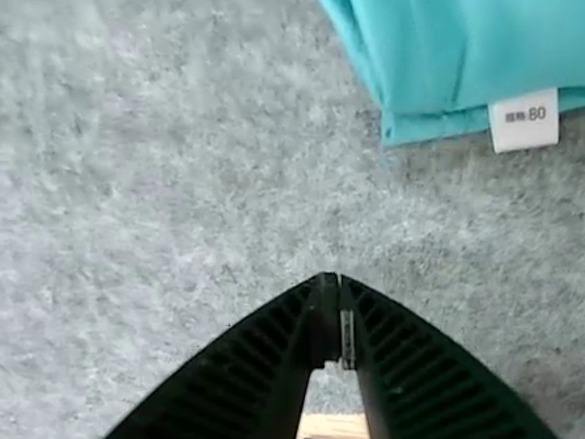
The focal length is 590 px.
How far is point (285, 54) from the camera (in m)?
0.135
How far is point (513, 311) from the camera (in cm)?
17.7
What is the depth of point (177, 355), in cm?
18.4
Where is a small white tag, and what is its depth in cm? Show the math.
Position in the image: (524, 121)
Opposite edges: (491, 125), (557, 115)
Apparent size = sqrt((557 - 491)^2 + (125 - 115)^2) = 67 px
True size: about 1.5 cm
Distance from the camera = focal length * true size / apparent size = 590 * 1.5 / 67 = 13.2 cm
